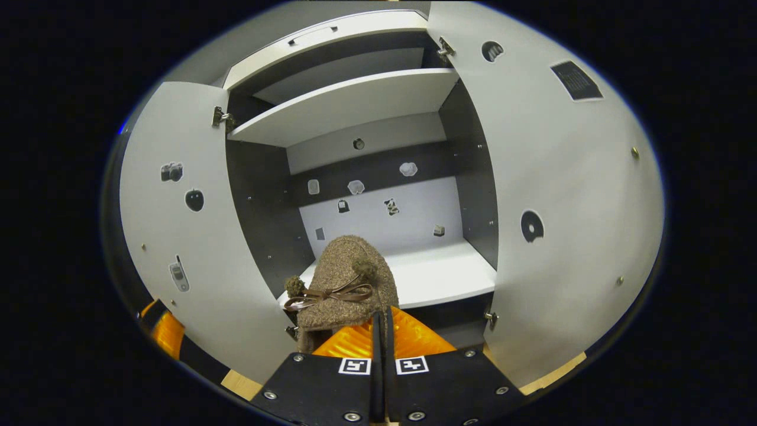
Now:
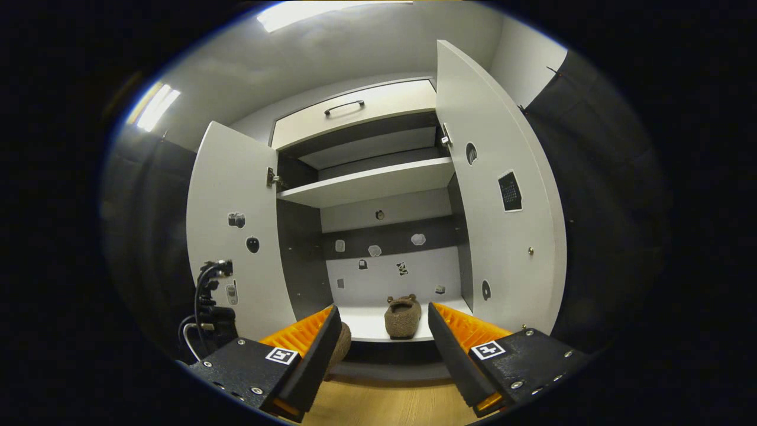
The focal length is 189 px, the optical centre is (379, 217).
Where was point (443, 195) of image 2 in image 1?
[434, 119]
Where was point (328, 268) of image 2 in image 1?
[303, 217]
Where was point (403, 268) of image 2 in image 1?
[393, 206]
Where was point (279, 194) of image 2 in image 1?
[229, 134]
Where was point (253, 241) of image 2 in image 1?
[195, 196]
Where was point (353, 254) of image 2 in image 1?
[331, 194]
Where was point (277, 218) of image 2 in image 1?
[227, 162]
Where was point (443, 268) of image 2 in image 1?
[441, 203]
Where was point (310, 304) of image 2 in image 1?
[285, 267]
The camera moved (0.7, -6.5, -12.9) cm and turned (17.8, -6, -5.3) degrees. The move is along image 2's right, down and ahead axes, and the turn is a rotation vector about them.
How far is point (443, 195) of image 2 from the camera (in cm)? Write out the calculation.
In image 1: (434, 119)
Lens distortion: too large to triangulate
Estimated depth ≈ 66.6 cm
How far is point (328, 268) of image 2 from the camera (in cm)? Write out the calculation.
In image 1: (303, 217)
Lens distortion: too large to triangulate
Estimated depth ≈ 71.9 cm
